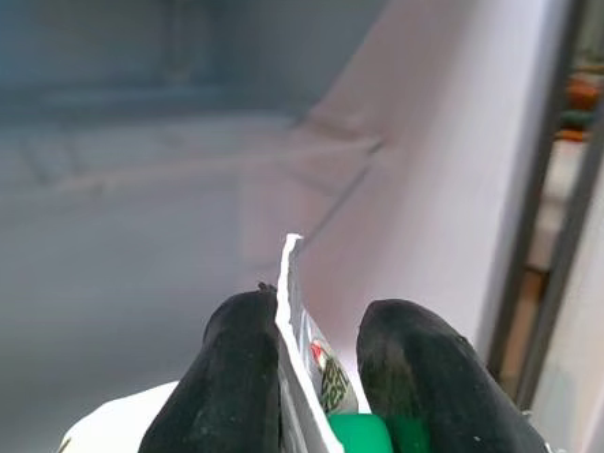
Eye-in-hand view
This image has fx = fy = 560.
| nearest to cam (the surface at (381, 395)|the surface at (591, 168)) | The surface at (381, 395). |
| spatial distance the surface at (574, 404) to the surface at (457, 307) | 3 inches. |
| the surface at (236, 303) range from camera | 3 inches. |
